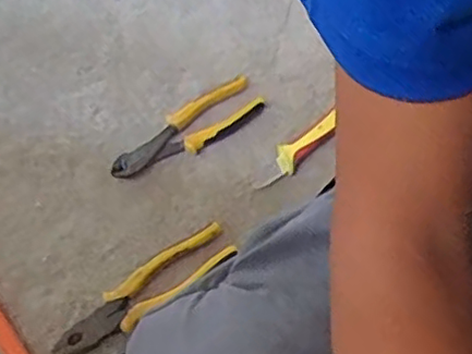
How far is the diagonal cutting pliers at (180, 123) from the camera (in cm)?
81.2
